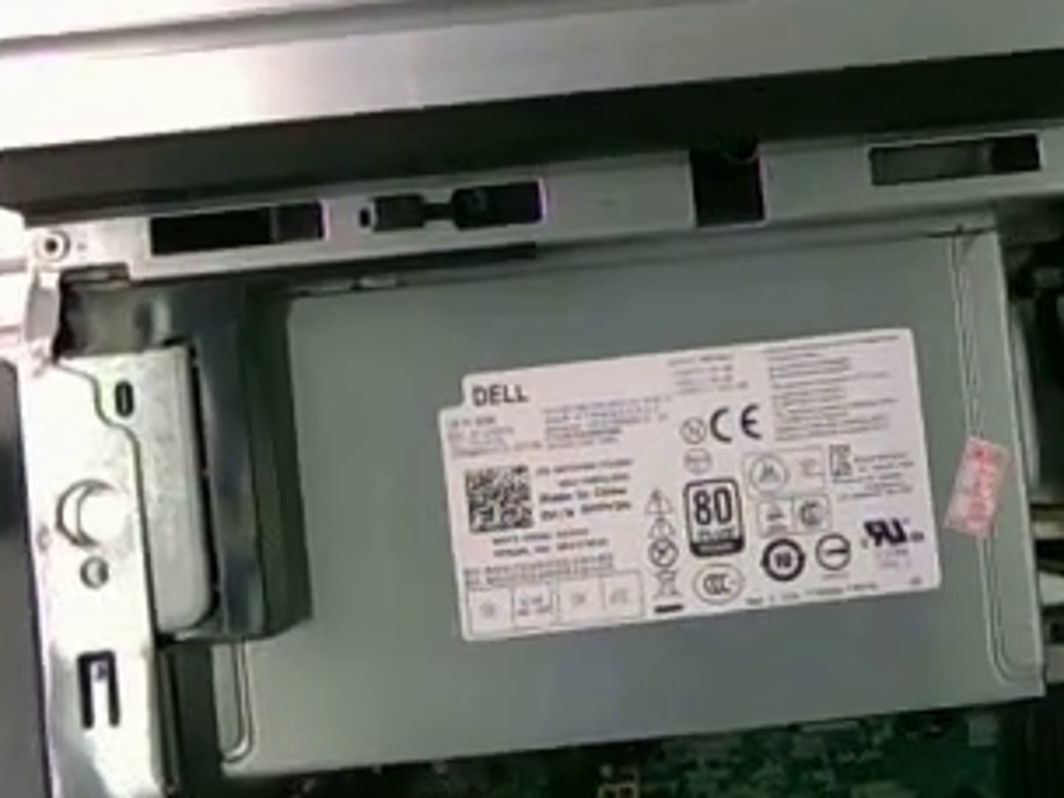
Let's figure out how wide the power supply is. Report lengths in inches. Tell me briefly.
Looks like 3.1 inches.
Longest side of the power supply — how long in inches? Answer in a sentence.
I make the power supply about 4.5 inches.
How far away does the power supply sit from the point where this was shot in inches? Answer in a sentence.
The camera is 8.8 inches from the power supply.
